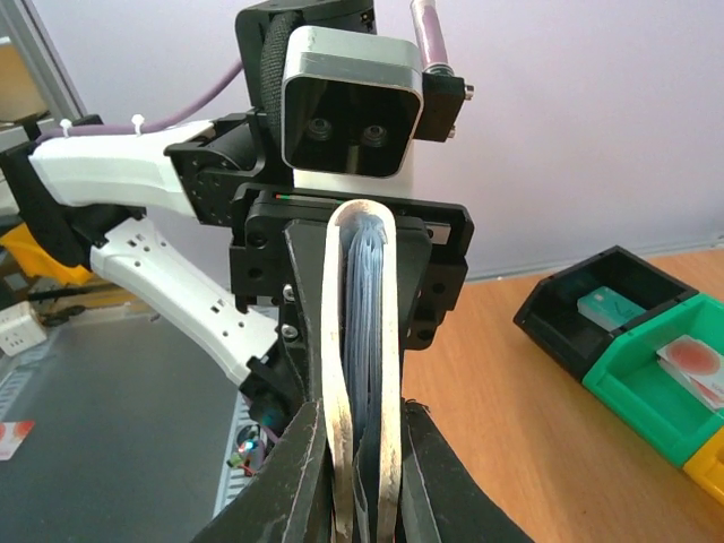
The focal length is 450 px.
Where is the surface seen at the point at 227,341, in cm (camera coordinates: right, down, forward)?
(-12.7, 7.1, 43.2)

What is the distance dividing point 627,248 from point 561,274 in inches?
11.43

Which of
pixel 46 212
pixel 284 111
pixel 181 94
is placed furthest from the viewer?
pixel 181 94

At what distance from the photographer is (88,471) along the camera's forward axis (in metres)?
0.536

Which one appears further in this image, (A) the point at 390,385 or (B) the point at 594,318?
(B) the point at 594,318

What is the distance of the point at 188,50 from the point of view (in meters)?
0.563

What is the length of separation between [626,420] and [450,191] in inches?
15.52

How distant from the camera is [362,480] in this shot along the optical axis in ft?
0.276

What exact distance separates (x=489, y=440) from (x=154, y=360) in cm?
49.0

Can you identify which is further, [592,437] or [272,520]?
[592,437]

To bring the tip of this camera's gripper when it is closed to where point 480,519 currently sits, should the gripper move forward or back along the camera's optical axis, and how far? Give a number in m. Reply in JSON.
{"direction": "back", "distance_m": 0.044}

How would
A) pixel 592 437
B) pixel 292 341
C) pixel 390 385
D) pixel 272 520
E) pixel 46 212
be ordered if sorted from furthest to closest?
pixel 592 437 > pixel 46 212 > pixel 292 341 > pixel 390 385 > pixel 272 520

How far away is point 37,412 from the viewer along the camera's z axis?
0.619 meters

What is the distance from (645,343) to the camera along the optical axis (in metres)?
0.513

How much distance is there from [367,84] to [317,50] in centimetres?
1.8

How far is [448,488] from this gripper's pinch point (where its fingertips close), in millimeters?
39

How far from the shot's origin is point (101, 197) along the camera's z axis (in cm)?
36.5

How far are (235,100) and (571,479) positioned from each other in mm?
607

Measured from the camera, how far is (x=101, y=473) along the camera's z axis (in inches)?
20.88

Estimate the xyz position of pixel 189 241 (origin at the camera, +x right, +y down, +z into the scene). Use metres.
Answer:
(-0.278, -0.044, 0.729)

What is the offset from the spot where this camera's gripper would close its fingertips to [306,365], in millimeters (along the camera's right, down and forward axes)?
(-20, 3, 72)

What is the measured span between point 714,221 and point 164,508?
0.944m

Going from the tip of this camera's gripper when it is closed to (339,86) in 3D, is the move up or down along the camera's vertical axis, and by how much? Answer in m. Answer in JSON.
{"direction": "up", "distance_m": 0.087}

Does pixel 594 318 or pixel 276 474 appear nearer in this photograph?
pixel 276 474

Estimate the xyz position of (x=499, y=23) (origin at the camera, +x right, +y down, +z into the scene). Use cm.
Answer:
(17.8, -31.1, 56.0)

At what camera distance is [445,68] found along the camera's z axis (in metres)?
0.137

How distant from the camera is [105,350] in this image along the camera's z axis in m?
0.702
